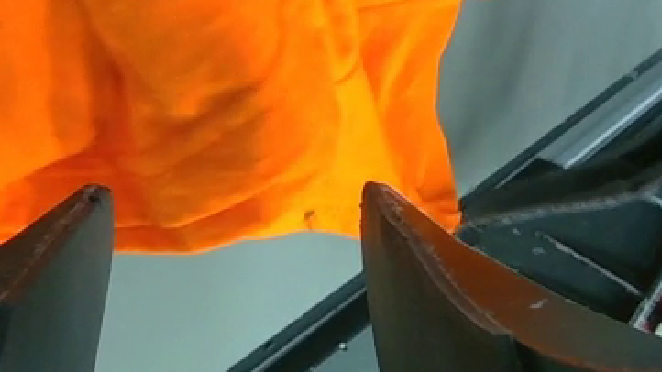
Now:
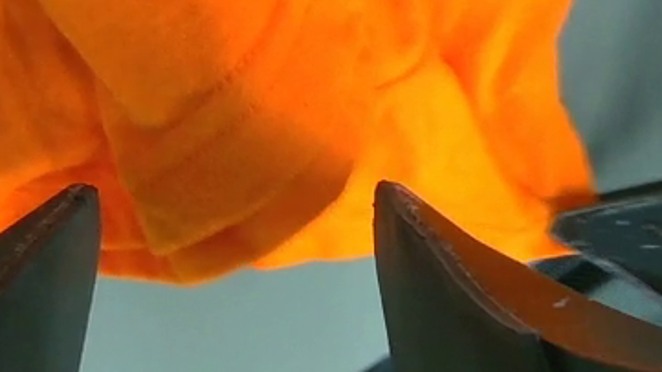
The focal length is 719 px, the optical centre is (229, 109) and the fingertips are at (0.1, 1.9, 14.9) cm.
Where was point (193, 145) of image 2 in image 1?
[218, 135]
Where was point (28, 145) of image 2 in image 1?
[49, 136]
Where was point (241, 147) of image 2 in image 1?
[261, 136]
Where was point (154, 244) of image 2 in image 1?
[171, 218]
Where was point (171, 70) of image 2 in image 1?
[205, 74]
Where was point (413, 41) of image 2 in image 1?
[350, 51]
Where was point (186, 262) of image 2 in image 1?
[198, 233]
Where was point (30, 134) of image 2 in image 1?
[51, 126]
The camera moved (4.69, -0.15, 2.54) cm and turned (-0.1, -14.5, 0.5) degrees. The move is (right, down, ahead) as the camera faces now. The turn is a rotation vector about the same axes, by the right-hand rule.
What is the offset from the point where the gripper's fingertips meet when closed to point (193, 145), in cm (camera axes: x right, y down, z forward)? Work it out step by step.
In image 1: (218, 135)
Lens distortion: small
Without the rotation = (218, 135) rotated by (0.1, 14.5, -0.5) degrees = (403, 134)
Parallax in x = 403 - 193 = 210 px
Pixels from centre = 403 - 229 = 174 px
Depth = (focal length · move right - pixels from centre · move ahead) / parallax = (719 · 4.69 - 174 · 2.54) / 210 = (3372.11 - 441.96) / 210 = 2930.15 / 210 = 14.0 cm
Right of the camera = (x - centre x) · depth / focal length = (193 - 229) · 14.0 / 719 = -0.7 cm
Down from the camera = (y - centre y) · depth / focal length = (145 - 109) · 14.0 / 719 = 0.7 cm
Offset = (right, down, depth) - fingertips = (-0.7, 0.7, 14.0) - (0.1, 1.9, 14.9) = (-0.8, -1.2, -0.9) cm
Between the fingers? maybe
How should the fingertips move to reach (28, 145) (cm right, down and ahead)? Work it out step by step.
In image 1: (49, 136)
Lens distortion: small
Without the rotation = (49, 136) rotated by (0.1, 14.5, -0.5) degrees = (235, 135)
Parallax in x = 235 - 28 = 207 px
Pixels from centre = 235 - 229 = 6 px
Depth = (focal length · move right - pixels from centre · move ahead) / parallax = (719 · 4.69 - 6 · 2.54) / 207 = (3372.11 - 15.24) / 207 = 3356.87 / 207 = 16.2 cm
Right of the camera = (x - centre x) · depth / focal length = (28 - 229) · 16.2 / 719 = -4.5 cm
Down from the camera = (y - centre y) · depth / focal length = (145 - 109) · 16.2 / 719 = 0.8 cm
Offset = (right, down, depth) - fingertips = (-4.5, 0.8, 16.2) - (0.1, 1.9, 14.9) = (-4.6, -1.1, 1.3) cm
Between the fingers? no
